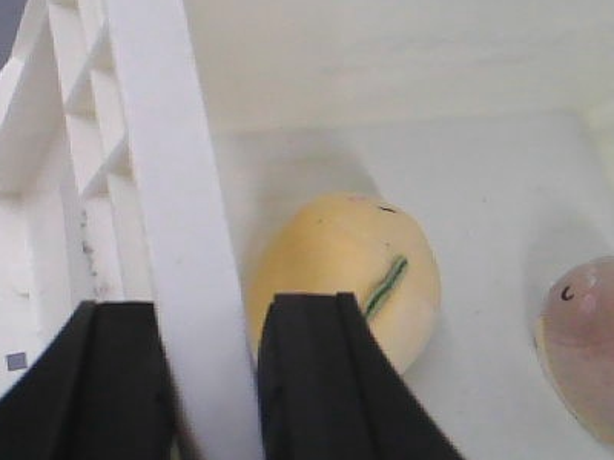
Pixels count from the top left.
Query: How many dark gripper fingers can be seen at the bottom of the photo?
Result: There are two dark gripper fingers.
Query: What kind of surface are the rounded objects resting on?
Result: A plain, pale whitish surface
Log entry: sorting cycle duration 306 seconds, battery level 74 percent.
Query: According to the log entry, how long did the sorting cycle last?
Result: 306 seconds
Query: How far off is the wall located at (211, 437) from the spot at (510, 175)?
Result: 38.3 cm.
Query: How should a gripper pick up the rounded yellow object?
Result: Grip it gently around its sides so that it doesn't roll or get squashed.
Query: Could you figure out which of the spot at (79, 417) and the spot at (346, 164) is farther away?
Result: The spot at (346, 164).
